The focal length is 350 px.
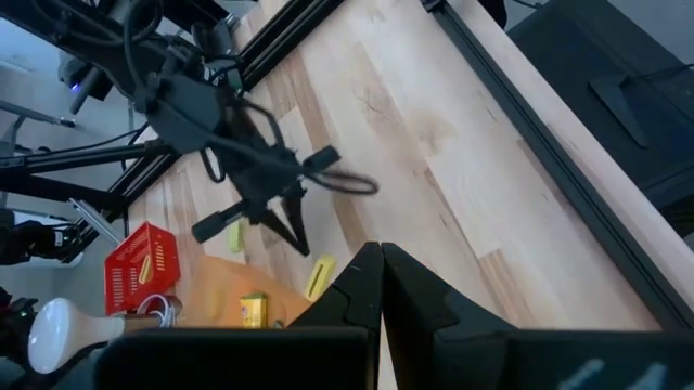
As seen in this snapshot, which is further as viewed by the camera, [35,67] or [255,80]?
[35,67]

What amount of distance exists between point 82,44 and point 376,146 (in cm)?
32.3

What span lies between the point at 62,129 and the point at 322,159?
3863 mm

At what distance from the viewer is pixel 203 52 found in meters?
0.625

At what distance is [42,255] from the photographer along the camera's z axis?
2.661ft

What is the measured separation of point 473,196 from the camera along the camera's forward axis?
36.1 centimetres

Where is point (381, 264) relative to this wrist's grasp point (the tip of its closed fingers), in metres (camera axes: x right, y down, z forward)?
(-0.002, -0.002, -0.022)

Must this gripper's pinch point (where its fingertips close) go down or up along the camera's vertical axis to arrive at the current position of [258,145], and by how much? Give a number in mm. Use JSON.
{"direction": "up", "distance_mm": 70}

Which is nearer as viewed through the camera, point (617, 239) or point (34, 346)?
point (617, 239)

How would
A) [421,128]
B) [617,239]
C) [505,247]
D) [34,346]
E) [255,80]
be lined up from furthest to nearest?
[255,80] > [34,346] > [421,128] > [505,247] > [617,239]

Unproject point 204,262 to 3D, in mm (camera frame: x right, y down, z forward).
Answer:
(-233, 109, 571)

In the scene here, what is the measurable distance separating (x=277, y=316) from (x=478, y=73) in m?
0.383

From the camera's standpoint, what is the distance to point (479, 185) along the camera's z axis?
0.359 m

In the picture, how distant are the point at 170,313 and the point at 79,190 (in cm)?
35.5

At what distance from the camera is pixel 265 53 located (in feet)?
1.978

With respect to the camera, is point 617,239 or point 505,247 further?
point 505,247

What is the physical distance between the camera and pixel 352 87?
0.490 meters

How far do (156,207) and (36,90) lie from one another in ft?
12.028

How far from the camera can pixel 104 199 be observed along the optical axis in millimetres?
740

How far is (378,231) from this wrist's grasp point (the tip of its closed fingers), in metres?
0.305

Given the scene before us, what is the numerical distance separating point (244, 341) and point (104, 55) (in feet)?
1.360

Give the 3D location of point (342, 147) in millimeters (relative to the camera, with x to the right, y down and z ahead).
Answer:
(-7, -65, 475)

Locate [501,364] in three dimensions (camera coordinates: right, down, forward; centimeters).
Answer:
(1.6, 1.8, 3.7)

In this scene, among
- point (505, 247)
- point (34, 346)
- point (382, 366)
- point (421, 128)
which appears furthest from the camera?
point (34, 346)

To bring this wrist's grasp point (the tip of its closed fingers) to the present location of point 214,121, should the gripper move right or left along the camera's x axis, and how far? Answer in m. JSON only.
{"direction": "left", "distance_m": 0.125}

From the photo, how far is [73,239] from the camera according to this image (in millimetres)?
836

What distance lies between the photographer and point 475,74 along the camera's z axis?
39.1 cm
